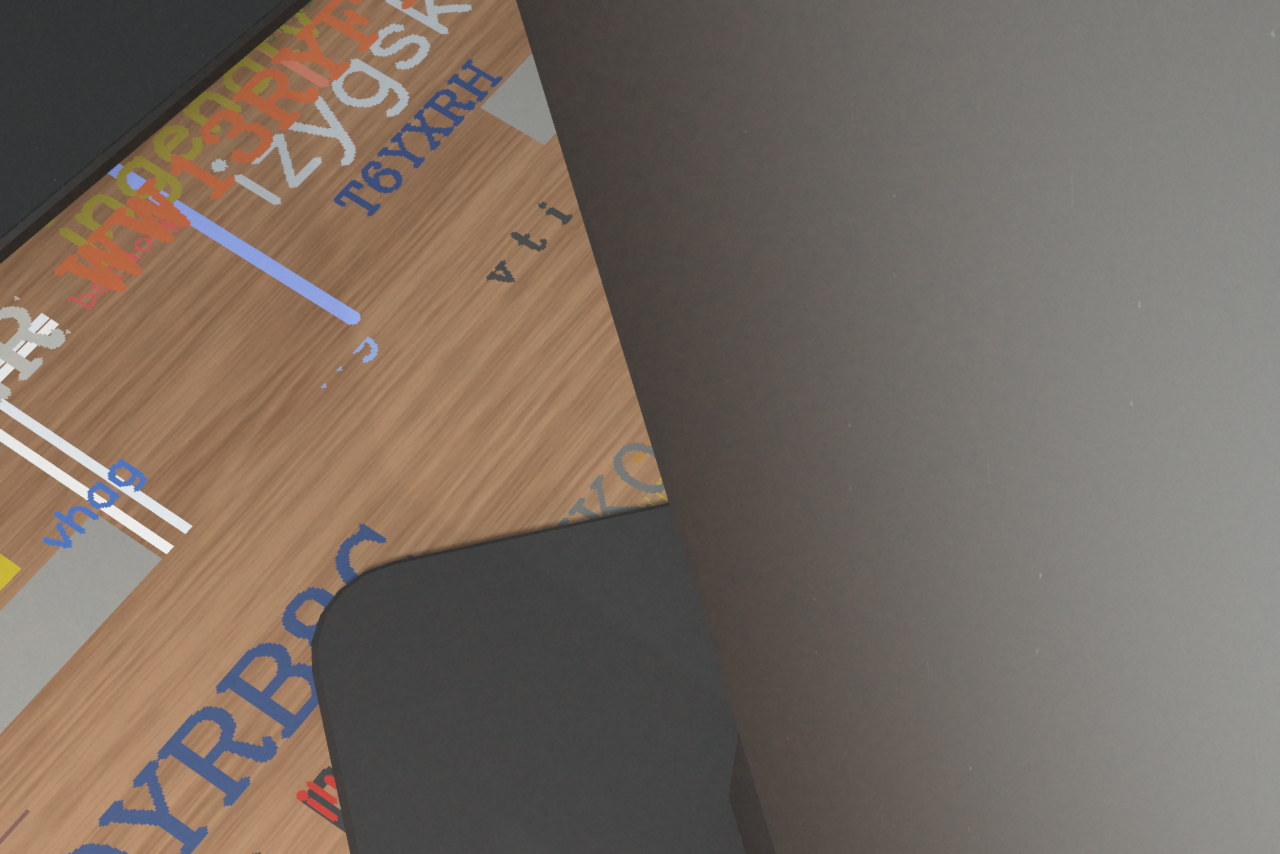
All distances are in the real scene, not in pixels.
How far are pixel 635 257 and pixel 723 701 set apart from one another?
0.143 metres

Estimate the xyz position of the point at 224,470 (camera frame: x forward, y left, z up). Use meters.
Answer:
(0.638, 0.109, -0.011)

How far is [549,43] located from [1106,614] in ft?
1.059

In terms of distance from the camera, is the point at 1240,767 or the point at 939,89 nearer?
the point at 1240,767

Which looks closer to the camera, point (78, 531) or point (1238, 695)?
point (1238, 695)

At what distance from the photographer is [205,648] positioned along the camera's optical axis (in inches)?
24.06

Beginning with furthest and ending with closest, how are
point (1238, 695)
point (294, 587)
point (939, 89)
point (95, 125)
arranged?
point (95, 125), point (294, 587), point (939, 89), point (1238, 695)

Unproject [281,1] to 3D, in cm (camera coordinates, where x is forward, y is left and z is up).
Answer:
(71.1, 10.5, 12.4)

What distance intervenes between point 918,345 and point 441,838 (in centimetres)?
30.2

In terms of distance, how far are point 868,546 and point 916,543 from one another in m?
0.027

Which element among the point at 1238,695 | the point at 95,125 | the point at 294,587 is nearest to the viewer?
the point at 1238,695

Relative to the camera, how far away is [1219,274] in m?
0.209

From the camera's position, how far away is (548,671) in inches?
23.61

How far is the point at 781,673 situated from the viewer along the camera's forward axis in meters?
0.436

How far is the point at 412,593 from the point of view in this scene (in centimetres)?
61.0

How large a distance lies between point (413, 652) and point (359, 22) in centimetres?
21.2

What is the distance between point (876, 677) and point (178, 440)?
32.1cm

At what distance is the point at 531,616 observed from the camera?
1.993 feet

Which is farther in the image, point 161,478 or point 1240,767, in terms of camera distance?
point 161,478

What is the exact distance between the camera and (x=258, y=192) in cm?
68.5

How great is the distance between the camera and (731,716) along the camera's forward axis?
595 millimetres

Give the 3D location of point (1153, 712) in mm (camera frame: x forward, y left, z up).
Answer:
(248, -52, -29)

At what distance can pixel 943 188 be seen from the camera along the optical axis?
282mm
